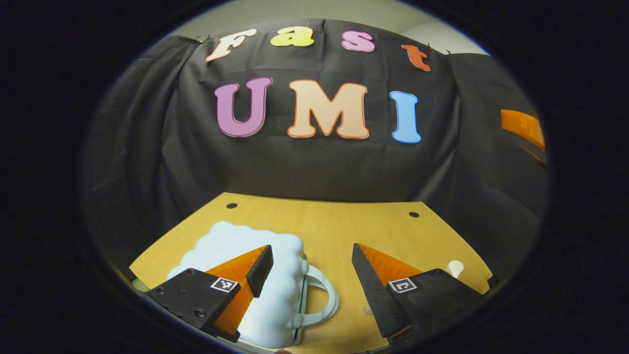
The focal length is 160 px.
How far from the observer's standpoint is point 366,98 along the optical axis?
0.553 metres

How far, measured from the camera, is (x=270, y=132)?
24.41 inches

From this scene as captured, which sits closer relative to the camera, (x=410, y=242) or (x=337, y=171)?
(x=410, y=242)

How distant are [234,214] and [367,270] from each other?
0.613 m

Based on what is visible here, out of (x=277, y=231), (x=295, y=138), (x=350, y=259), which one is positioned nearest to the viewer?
(x=350, y=259)

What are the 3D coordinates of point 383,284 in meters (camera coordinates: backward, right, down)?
(-0.067, 0.041, 0.070)

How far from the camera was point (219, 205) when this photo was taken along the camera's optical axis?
2.064ft

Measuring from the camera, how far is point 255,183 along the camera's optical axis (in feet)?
2.406

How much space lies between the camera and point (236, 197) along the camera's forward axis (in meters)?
0.720

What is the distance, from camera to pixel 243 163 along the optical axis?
2.258 ft

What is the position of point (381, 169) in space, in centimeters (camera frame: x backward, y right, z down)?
(-67.9, 31.3, -5.5)

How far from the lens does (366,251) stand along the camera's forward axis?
0.385 ft

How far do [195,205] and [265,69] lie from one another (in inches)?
37.10

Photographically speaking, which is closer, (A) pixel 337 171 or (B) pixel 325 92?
(B) pixel 325 92

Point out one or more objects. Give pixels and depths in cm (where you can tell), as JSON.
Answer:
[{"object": "wooden table", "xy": [344, 226], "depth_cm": 54.0}, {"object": "pale blue suitcase", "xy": [231, 246]}]

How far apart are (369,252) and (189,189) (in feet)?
3.298

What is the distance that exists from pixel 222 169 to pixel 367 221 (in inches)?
28.73

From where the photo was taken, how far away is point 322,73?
20.22 inches
